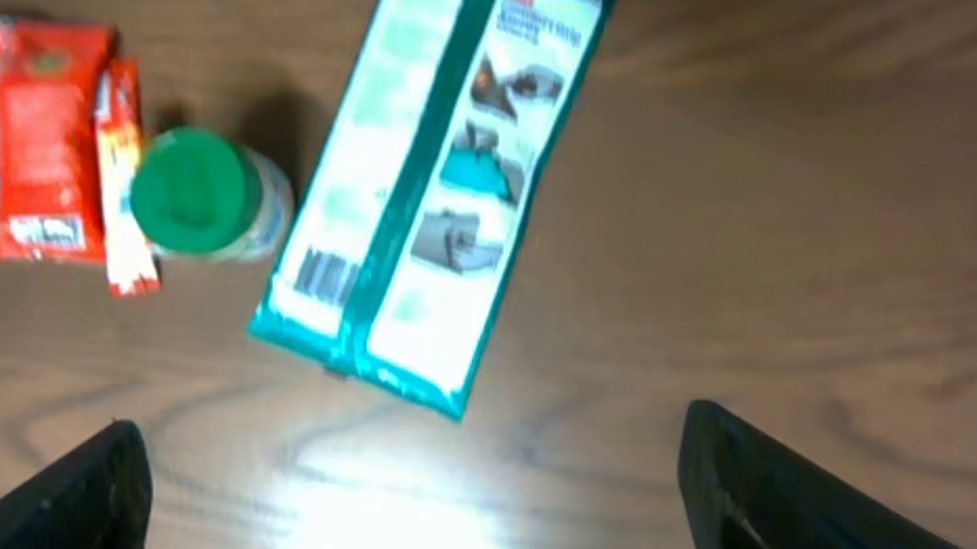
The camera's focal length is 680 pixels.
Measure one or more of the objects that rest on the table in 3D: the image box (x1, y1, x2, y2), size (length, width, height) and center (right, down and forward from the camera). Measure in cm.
- bottle with green lid: [130, 128, 294, 260]; [6.8, 6.3, 8.4]; [-14.7, -4.0, 37.3] cm

